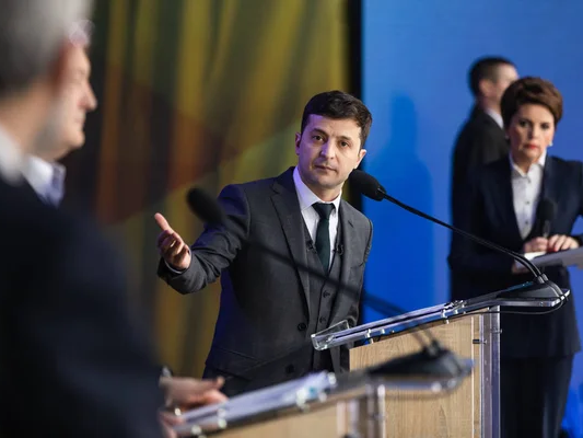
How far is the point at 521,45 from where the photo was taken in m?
10.5

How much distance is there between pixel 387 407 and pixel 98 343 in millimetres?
3697

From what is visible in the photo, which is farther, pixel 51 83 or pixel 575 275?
pixel 575 275

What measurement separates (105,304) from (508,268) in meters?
6.05

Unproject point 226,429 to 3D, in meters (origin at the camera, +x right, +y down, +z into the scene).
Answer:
(-0.10, 0.34, 3.00)

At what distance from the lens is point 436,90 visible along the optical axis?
10.3 meters

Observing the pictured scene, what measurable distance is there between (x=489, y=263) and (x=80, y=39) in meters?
5.88

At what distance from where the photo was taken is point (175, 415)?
10.5 ft

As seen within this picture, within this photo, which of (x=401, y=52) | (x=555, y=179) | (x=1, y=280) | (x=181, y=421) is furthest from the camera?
(x=401, y=52)

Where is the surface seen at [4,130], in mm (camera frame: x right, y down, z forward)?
(-314, -96, 2049)

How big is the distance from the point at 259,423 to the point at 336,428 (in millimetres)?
332

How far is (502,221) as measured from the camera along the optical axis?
8.31 m

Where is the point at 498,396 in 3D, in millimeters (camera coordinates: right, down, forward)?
(613, 527, 5554)

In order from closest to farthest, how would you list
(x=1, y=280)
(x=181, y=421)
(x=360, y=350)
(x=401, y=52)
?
1. (x=1, y=280)
2. (x=181, y=421)
3. (x=360, y=350)
4. (x=401, y=52)

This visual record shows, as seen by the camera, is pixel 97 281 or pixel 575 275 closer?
pixel 97 281

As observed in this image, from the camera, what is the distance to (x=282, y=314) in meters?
6.30

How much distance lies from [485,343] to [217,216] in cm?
157

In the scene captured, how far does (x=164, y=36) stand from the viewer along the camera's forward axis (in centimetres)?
952

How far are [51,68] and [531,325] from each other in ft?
19.8

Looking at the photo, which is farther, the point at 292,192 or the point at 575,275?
the point at 575,275

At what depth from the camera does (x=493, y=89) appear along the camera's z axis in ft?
33.0

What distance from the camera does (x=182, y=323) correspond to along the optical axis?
31.1 feet

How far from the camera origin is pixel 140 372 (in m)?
1.97
